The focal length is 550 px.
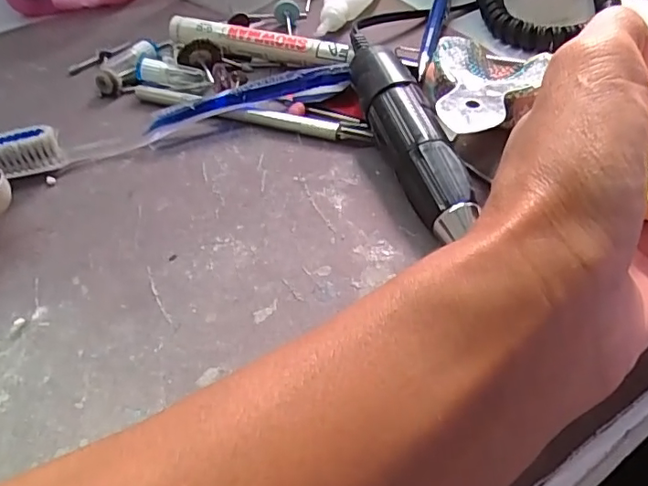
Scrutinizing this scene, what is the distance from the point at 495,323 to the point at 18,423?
15.1 cm

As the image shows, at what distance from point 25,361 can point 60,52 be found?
226 millimetres

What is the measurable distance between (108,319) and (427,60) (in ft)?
0.635

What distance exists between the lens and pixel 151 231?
0.757 feet

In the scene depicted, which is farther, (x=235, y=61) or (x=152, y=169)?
(x=235, y=61)

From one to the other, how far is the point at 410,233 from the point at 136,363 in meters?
0.112

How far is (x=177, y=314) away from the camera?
7.94 inches

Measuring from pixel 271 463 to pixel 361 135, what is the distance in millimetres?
188

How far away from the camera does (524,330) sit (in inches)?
4.63

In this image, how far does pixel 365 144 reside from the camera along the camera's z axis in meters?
0.259

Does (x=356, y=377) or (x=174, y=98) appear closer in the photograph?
(x=356, y=377)

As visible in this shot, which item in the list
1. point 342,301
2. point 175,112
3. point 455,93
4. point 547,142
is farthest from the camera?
point 175,112

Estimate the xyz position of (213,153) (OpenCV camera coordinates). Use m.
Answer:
(-0.053, -0.043, 0.264)

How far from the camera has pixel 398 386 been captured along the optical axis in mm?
111

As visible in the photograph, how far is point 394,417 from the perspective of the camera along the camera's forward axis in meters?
0.109

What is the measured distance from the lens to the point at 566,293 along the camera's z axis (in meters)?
0.120

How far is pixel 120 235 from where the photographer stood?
0.231 metres

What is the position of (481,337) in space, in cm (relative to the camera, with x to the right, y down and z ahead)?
(3.4, 2.0, 11.7)

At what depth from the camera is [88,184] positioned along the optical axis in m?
0.256

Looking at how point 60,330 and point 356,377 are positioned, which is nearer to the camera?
point 356,377

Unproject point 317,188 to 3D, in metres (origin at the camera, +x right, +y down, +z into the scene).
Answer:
(-0.003, -0.024, 0.242)

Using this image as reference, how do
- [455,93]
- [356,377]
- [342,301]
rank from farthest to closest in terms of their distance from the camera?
[455,93]
[342,301]
[356,377]
